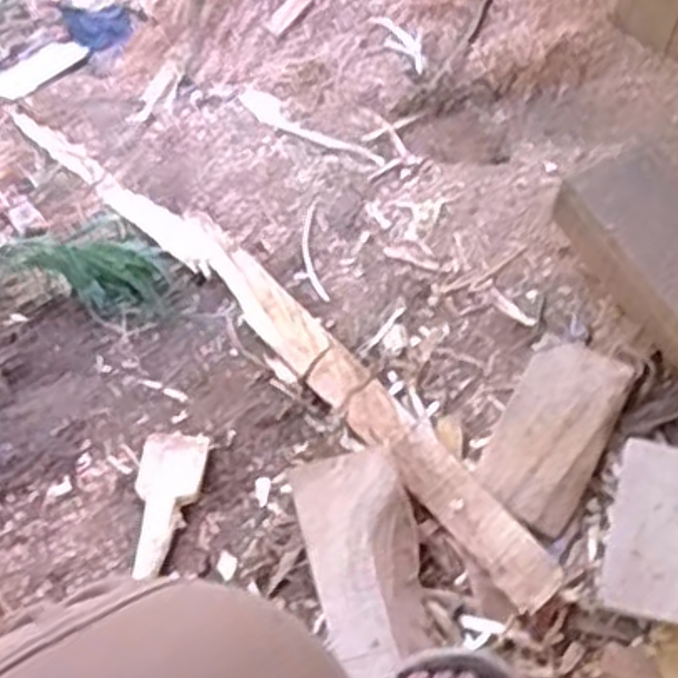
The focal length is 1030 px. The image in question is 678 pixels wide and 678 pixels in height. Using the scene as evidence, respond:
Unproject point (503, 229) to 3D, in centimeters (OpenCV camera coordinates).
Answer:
(17.0, -11.2, 105.2)

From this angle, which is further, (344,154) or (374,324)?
(344,154)

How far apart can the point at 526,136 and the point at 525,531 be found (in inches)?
20.62

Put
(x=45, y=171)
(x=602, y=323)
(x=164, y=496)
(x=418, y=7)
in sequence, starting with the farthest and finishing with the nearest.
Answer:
(x=418, y=7) > (x=45, y=171) > (x=602, y=323) > (x=164, y=496)

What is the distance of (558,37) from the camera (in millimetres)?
1229

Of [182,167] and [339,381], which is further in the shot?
[182,167]

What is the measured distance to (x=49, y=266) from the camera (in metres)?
1.035

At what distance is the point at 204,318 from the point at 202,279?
0.051 meters

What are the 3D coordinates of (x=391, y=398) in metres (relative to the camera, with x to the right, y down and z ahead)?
(0.048, 0.054, 0.925)

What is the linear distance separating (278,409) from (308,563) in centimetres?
16.1

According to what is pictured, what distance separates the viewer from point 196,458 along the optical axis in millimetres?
895

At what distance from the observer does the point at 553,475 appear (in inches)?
34.16

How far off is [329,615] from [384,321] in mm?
310

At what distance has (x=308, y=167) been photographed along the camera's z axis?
47.23 inches

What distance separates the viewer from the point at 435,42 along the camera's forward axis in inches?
50.61

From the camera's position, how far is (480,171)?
1.123m

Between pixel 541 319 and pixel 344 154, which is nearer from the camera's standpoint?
pixel 541 319

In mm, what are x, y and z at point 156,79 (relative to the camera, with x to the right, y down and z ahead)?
(-236, -338, 1383)

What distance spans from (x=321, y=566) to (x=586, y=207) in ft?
1.313

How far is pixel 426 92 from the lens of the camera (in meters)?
1.254

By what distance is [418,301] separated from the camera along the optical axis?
101.3cm

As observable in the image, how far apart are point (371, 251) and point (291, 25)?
447 millimetres

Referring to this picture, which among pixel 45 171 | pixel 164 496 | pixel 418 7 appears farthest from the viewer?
pixel 418 7
